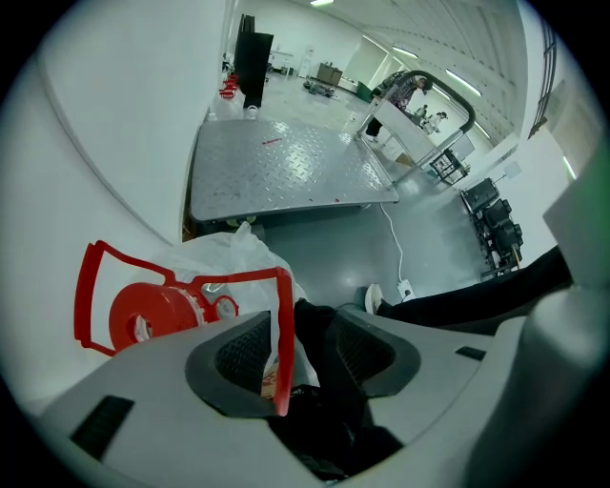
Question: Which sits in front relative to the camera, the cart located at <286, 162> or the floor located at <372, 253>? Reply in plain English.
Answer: The cart, it seems.

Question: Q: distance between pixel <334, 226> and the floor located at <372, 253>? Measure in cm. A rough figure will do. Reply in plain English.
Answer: That's roughly 27 cm.

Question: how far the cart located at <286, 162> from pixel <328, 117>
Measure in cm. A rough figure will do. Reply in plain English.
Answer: Best guess: 238 cm.

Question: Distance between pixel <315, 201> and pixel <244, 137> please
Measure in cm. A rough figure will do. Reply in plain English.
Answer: About 47 cm.

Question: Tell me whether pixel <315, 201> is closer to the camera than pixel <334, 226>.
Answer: Yes.

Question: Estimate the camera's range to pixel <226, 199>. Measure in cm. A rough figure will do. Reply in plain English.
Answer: 43 cm or so.

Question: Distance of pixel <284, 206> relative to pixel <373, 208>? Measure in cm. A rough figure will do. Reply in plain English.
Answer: ~69 cm

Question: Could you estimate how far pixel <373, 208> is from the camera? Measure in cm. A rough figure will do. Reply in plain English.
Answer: 91 cm.

